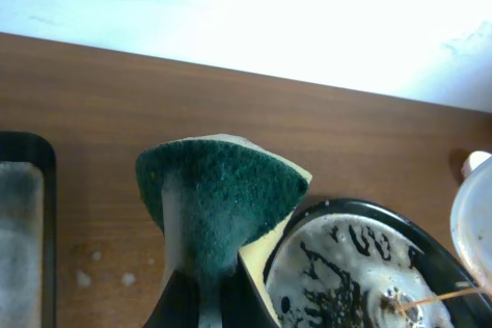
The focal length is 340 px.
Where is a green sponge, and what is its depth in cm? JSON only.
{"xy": [220, 189], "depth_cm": 8.4}
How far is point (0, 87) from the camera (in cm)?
33.7
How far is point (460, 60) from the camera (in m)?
0.651
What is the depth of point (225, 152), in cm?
8.5
